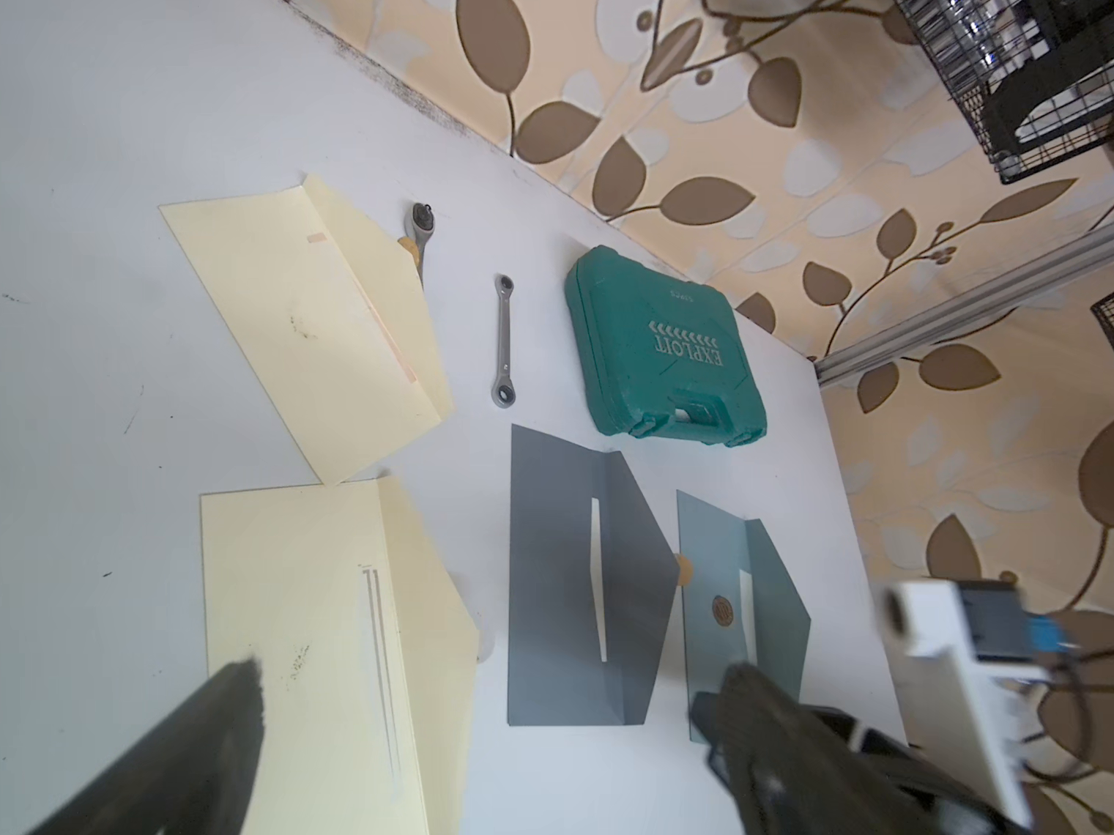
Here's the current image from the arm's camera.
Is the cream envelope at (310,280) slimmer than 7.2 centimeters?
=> No.
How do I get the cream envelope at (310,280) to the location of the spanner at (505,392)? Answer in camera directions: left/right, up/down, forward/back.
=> Right: 15.6 centimeters, down: 8.2 centimeters, forward: 6.2 centimeters.
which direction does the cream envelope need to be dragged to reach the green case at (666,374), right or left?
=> Right.
